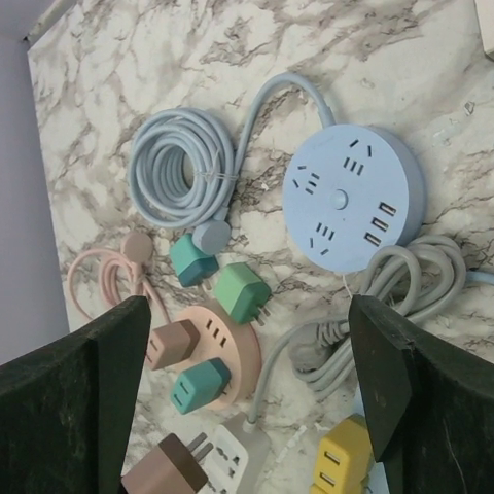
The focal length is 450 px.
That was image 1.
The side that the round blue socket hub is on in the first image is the right.
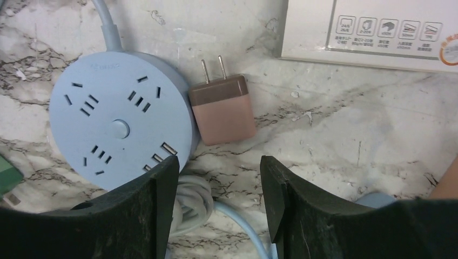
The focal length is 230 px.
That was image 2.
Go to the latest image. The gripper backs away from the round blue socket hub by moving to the right.
